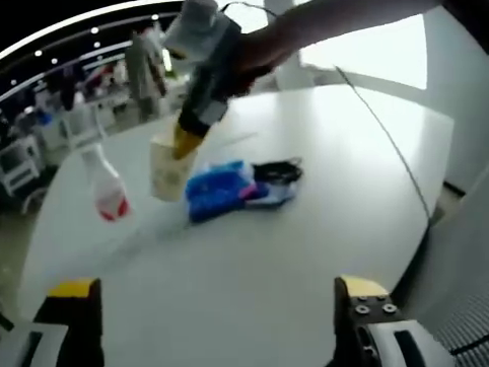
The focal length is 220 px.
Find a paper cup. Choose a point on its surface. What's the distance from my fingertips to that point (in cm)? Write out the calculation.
Where the fingertips would meet: pixel (210, 274), depth ≈ 12.4 cm
Paper cup: pixel (168, 172), depth ≈ 29.4 cm
Ahead = object depth - fingertip depth = 29.4 - 12.4 = 17.0 cm
Right of the fingertips ≈ -6.1 cm
Down from the fingertips ≈ -7.6 cm
Straight-line distance = √(ahead² + right² + down²) = √(17.0² + (-6.1)² + (-7.6)²) = 19.6 cm
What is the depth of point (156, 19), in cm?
413.9
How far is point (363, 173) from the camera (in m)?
0.411
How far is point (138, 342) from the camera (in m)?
0.198
